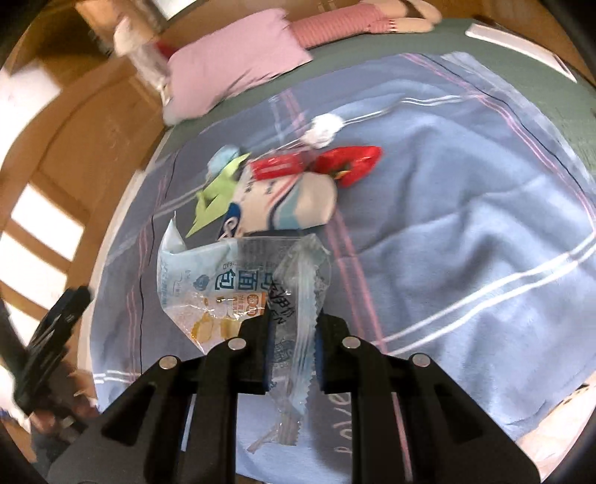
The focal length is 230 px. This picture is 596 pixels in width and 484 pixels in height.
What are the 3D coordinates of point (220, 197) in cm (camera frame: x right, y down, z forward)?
(-10.4, -6.1, 30.1)

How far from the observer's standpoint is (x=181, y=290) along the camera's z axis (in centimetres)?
12.2

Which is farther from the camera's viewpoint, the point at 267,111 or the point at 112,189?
the point at 112,189

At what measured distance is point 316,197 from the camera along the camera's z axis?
0.21 metres

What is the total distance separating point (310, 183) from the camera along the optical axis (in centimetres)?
21.9

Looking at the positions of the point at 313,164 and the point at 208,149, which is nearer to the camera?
the point at 313,164

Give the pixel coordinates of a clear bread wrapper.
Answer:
(238,287)

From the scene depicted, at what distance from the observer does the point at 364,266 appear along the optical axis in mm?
201

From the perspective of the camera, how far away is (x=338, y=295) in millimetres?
199

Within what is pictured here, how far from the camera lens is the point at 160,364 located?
0.06 metres

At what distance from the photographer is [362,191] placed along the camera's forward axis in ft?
0.80

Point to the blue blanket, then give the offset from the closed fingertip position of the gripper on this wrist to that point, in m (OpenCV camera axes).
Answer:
[465,231], offset (0.157, -0.046, 0.043)

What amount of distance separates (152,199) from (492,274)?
0.62 meters

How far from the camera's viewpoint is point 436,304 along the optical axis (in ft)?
0.50

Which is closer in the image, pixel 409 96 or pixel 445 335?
pixel 445 335

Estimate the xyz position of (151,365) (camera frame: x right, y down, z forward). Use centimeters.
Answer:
(-20.2, 17.3, 24.0)

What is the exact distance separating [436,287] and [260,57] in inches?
30.47

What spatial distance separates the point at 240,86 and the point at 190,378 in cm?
76.4

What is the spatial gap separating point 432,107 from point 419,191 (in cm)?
17.9
